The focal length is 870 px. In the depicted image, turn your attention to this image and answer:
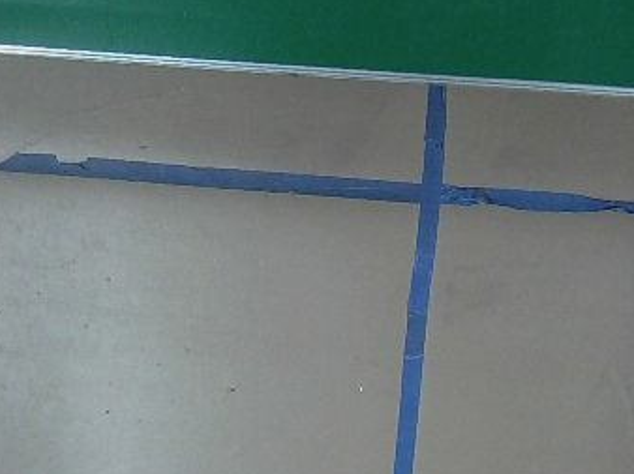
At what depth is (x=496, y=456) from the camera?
0.449 metres

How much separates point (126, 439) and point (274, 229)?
0.451 ft

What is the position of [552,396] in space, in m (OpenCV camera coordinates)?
(0.123, 0.083, 0.446)

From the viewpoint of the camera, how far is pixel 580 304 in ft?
1.454

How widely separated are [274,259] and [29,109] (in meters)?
0.145

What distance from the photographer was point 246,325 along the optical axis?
0.450 m

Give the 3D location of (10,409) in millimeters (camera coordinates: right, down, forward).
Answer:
(-163, 92, 457)

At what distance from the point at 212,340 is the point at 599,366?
0.201 m

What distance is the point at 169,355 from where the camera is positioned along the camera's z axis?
0.452 metres

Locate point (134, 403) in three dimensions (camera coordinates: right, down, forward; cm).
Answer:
(-9.7, 8.8, 45.4)

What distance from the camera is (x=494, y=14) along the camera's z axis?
36.9 cm

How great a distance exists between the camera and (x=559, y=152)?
439mm

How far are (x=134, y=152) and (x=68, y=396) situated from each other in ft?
0.436

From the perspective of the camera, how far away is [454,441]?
1.475ft

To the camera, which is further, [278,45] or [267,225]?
[267,225]

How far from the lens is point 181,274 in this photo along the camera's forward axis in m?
0.449

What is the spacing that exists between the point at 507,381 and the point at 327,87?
17.7 cm

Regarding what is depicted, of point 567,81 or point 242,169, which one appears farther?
point 242,169

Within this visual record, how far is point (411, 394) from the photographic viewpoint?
0.448 m

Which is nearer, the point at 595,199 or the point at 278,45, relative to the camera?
the point at 278,45

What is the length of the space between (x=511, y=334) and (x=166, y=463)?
19.5cm
